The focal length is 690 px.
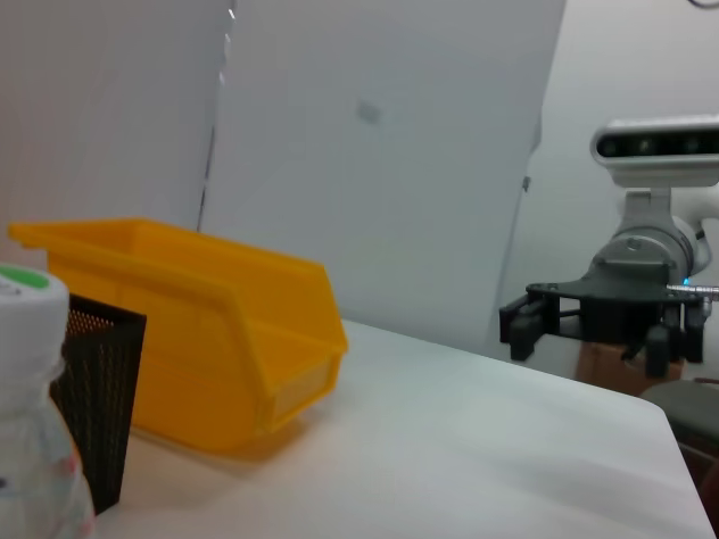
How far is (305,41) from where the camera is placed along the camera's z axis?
87.9cm

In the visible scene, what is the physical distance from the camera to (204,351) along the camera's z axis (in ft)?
1.460

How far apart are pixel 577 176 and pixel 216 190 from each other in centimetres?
141.0

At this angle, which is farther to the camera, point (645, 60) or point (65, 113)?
point (645, 60)

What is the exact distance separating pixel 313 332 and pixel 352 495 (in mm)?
151

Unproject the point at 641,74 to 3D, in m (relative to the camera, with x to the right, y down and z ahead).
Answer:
(0.790, -0.549, 1.975)

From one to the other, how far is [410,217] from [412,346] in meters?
0.168

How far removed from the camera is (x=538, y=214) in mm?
2092

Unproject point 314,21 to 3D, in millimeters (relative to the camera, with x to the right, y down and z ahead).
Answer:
(-56, -311, 873)

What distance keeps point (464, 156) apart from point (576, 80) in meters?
1.318

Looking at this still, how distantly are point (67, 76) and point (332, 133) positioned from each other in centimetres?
34.5

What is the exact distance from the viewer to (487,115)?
843 millimetres

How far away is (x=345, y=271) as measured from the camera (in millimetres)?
910

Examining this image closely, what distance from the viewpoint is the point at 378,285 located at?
35.52 inches

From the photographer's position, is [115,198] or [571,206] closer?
[115,198]

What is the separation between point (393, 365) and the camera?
732mm

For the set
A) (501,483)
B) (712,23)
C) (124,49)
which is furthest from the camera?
(712,23)

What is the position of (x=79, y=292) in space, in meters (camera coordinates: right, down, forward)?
(-0.192, 0.016, 0.477)

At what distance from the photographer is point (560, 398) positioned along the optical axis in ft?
2.395

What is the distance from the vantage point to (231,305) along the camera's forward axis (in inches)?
16.90

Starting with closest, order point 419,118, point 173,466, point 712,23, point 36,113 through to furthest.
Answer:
1. point 173,466
2. point 36,113
3. point 419,118
4. point 712,23

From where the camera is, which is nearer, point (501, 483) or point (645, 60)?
point (501, 483)

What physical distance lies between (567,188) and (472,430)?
1.606 meters
